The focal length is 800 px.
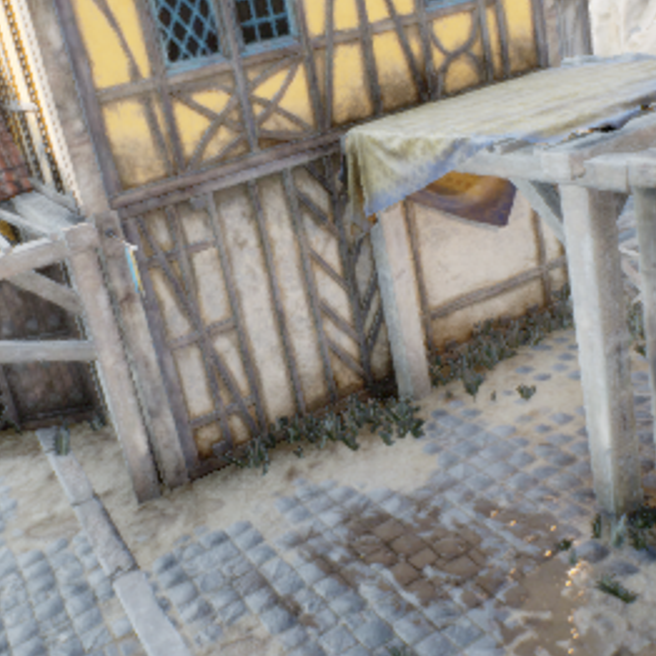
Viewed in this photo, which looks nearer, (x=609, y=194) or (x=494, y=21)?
(x=609, y=194)

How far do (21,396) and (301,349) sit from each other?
385cm

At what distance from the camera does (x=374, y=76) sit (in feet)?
26.9

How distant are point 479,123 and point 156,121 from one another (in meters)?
2.90

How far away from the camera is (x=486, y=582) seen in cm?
644

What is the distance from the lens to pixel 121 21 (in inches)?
267

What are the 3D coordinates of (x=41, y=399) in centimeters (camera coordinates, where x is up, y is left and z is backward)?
(-86, 364, -997)

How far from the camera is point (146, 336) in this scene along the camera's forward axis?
7.72m

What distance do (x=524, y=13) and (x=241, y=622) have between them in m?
7.05

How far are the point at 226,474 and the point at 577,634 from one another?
12.4 ft

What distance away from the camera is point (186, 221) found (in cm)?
764

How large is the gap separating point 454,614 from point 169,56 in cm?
522

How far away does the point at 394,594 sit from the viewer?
21.2 ft

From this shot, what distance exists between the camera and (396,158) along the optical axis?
736cm

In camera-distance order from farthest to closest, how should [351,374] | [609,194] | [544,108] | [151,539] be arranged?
[351,374], [151,539], [544,108], [609,194]

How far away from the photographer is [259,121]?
7.70 m

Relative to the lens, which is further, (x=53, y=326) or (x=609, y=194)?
(x=53, y=326)

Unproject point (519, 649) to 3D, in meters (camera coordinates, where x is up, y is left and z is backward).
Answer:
(-2.12, -1.26, -5.82)

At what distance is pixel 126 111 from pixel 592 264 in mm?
4166

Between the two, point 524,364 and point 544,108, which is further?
point 524,364

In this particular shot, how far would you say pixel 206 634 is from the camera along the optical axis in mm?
6398

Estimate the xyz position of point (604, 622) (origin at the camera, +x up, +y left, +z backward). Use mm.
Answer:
(-1960, -1851, -5919)

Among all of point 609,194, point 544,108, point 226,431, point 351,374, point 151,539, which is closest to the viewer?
point 609,194
